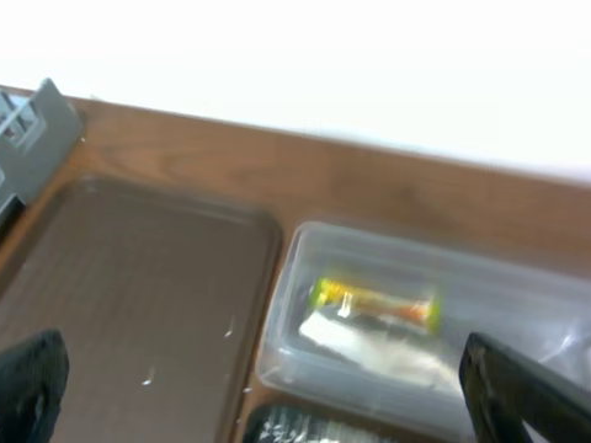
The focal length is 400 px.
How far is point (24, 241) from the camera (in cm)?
48.5
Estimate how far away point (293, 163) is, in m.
0.566
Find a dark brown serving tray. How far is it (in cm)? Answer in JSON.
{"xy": [145, 260], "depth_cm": 47.3}
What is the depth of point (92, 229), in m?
0.498
